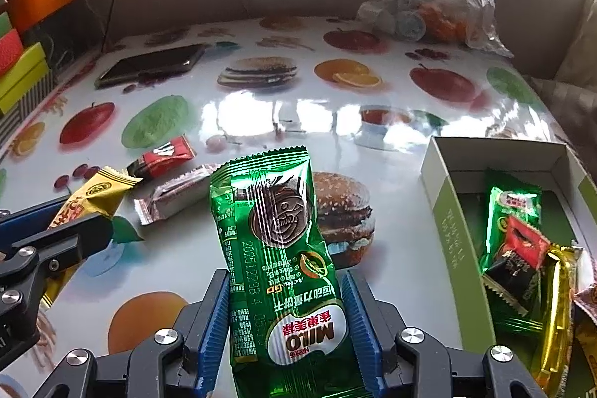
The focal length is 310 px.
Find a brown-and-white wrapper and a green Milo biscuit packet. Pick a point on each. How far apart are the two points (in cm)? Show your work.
Brown-and-white wrapper: at (176, 192), depth ≈ 20.8 cm
Green Milo biscuit packet: at (276, 257), depth ≈ 11.8 cm
Difference across the image ≈ 7.8 cm
Depth difference = 20.8 - 11.8 = 9.0 cm
Total distance = √(difference across the image² + depth difference²) = √(7.8² + 9.0²) = 11.9 cm
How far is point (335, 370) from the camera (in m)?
0.094
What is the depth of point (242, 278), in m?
0.113
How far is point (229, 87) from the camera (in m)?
0.326
